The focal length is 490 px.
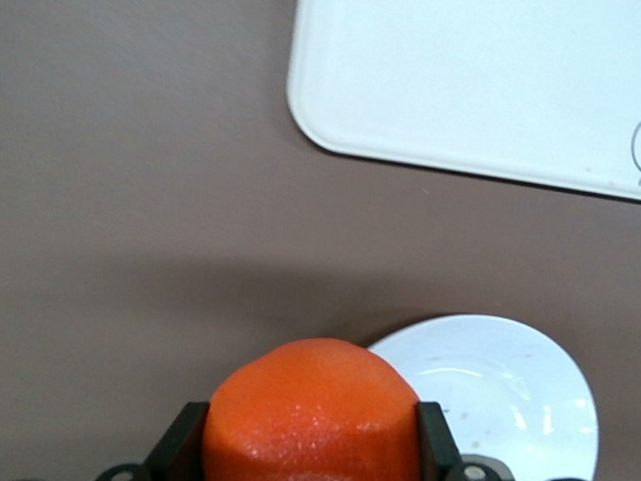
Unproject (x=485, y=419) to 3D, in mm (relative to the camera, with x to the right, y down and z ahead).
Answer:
(119, 129, 348)

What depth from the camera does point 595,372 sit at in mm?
371

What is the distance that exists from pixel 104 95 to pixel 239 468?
0.722ft

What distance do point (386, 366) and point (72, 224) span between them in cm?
20.6

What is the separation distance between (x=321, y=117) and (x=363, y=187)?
5.1 centimetres

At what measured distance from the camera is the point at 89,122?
274mm

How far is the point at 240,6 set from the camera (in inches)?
10.99

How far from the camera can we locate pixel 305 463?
13.1 cm

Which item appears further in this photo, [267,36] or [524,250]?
[524,250]

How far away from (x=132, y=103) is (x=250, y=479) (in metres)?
0.218

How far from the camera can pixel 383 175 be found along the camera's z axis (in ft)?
1.023

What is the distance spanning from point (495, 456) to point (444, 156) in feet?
0.731

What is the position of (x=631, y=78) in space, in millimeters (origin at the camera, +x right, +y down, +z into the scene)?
(216, -113, 328)

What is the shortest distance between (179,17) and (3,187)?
133 mm

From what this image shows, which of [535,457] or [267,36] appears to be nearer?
[267,36]

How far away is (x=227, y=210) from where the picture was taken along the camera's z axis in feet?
0.971

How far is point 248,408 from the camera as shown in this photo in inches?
5.59

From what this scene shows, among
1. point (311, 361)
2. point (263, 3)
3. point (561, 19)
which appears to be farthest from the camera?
point (561, 19)

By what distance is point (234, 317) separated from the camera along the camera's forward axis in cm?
30.8

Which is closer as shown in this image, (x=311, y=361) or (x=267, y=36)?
(x=311, y=361)

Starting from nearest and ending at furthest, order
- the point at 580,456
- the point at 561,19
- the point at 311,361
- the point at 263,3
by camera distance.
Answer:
the point at 311,361 → the point at 263,3 → the point at 561,19 → the point at 580,456

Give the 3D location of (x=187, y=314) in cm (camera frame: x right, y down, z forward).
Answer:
(-8.0, 4.5, 30.1)

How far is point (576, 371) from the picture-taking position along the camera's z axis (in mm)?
323
